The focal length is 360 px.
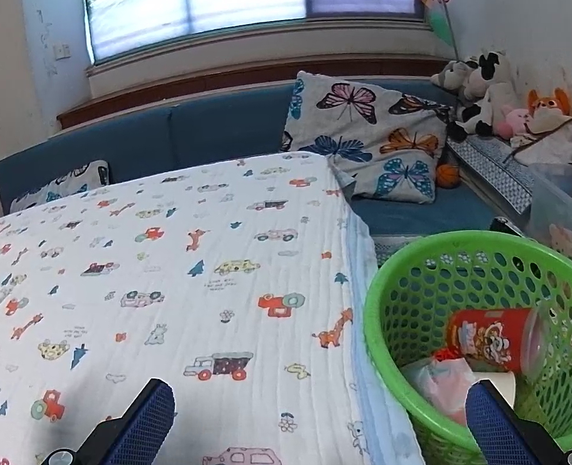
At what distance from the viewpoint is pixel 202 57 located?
1.90 m

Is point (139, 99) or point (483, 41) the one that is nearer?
point (483, 41)

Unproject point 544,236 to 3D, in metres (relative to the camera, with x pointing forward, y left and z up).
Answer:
(0.699, -0.603, 0.009)

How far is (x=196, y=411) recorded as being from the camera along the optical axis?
0.791 ft

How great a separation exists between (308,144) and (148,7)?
5.000 feet

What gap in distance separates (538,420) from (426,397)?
0.18 m

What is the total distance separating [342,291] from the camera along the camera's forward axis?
335 millimetres

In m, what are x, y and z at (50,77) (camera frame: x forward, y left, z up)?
(1.512, 1.261, 0.866)

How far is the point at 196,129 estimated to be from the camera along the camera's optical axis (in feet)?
4.54

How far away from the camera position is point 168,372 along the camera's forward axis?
0.906 ft

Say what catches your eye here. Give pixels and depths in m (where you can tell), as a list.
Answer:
- pale crumpled wrapper (440, 377): 0.325 m
- green basket (496, 254): 0.373 m
- red printed cup (490, 332): 0.340 m
- butterfly cushion (370, 142): 1.227 m
- white cup (505, 383)

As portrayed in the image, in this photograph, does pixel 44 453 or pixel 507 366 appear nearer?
pixel 44 453

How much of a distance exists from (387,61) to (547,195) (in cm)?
112.8

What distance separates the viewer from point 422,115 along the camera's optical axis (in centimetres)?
122.9

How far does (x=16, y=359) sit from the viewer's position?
303 mm

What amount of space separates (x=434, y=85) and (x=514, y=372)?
51.11 inches

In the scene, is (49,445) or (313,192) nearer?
(49,445)

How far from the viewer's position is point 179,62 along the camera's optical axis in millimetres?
1897
